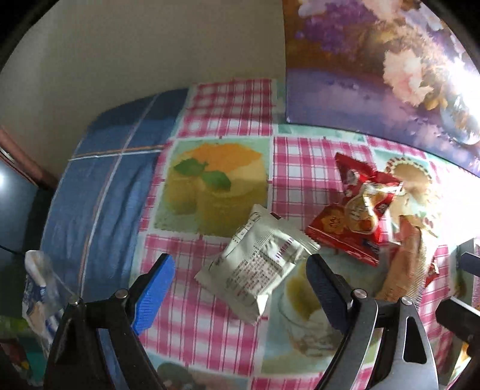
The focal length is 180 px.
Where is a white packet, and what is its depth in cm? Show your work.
Position in the image: (267, 247)
Edge pixels: (230, 241), (280, 282)
Size in the image = √((280 - 230)² + (282 - 241)²) = 65 px
True size ≈ 5.0 cm
Depth = focal length · true size / size in the image = 180 · 5.0 / 65 = 13.8 cm
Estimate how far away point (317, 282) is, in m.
0.091
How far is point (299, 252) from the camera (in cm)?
13.1
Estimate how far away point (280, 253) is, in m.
0.132
